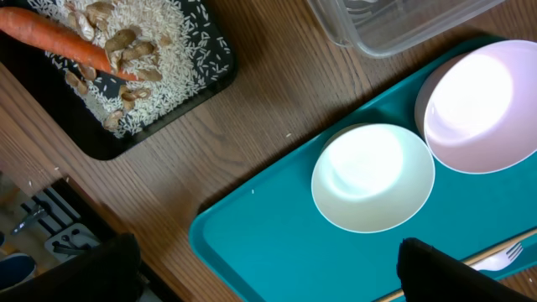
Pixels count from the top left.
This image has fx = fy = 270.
Along the gripper's forward direction, how far do the fingertips have left to the carrot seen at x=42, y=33? Report lengths in inches.
Answer: approx. 8.0 in
would 10 in of forward travel leave the gripper short of the black tray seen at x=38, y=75
Reply YES or NO.
Answer: NO
Side of the black tray with respect to the end effector: left or right?
Answer: left
What planar nudge makes the fingers point straight at the carrot? Report lengths in inches.
Answer: 8.3 in left, then 2.4 in up
